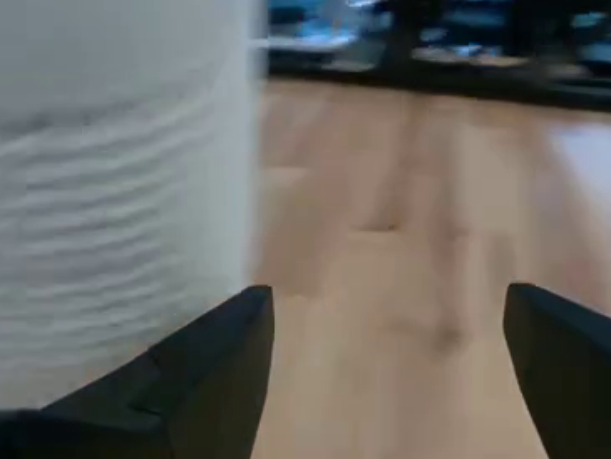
Depth estimate for the surface at (x=489, y=124), please. Tell me briefly.
0.591 metres or so.
Estimate, in the real 3D scene, the distance from the surface at (x=243, y=325) to the surface at (x=179, y=449). Tell me briefly.
approx 0.025 metres
Seen from the camera, which is farther off, the surface at (x=230, y=416) or the surface at (x=272, y=273)? Tell me briefly.
the surface at (x=272, y=273)
What's the range from the camera to the surface at (x=558, y=406)? Answer in a sentence.
The surface at (x=558, y=406) sits about 0.082 metres away.
What's the range from the camera to the surface at (x=179, y=449)? Tell me briefly.
About 0.063 metres from the camera.
Say whether the surface at (x=243, y=325) is located less than 0.05 metres from the camera that shot this. True or false?
False.
What's the straight distance from the surface at (x=558, y=406) over to the surface at (x=272, y=273)? Tell me briefly.
Straight line: 0.285 metres.
